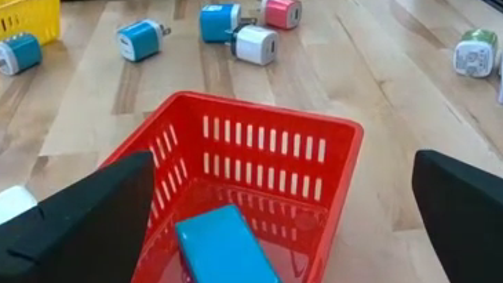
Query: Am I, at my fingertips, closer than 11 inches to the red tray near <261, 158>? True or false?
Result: true
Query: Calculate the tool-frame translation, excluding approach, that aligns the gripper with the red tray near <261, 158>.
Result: left 0.1 inches; down 2.8 inches
